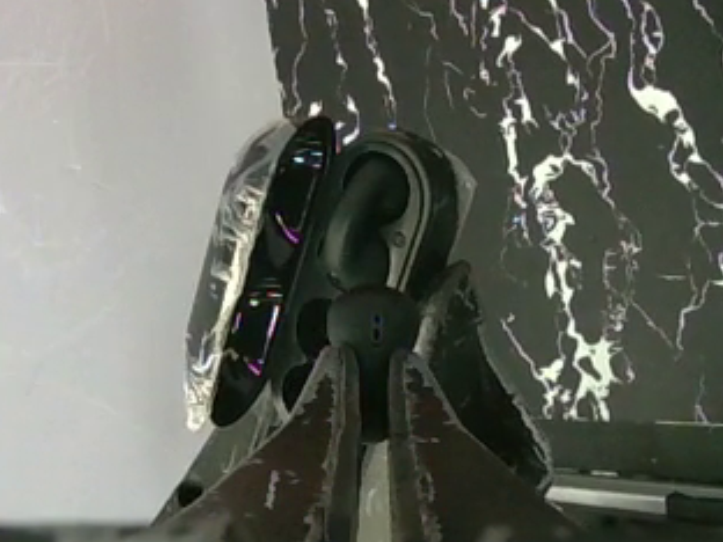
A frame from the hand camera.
Q1. Does point (260,79) lie farther from the camera than point (682,33)? (Y/N)
A1. Y

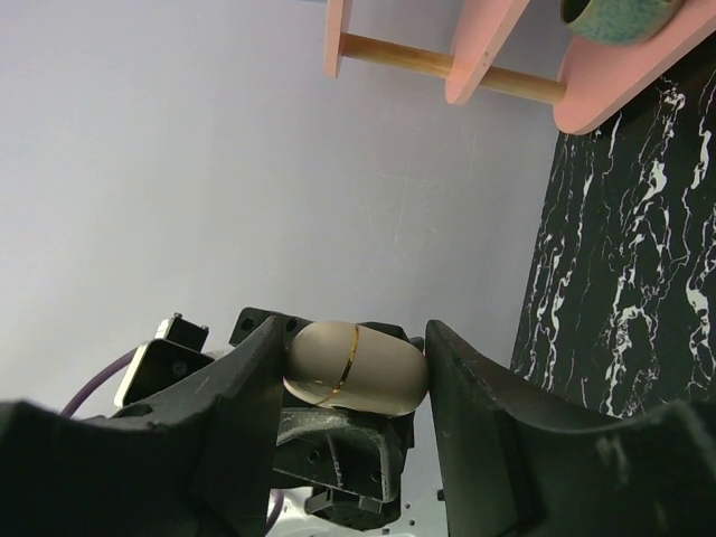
Q2. Does point (267,316) lie farther from the camera than point (406,313)? (Y/N)
A2. N

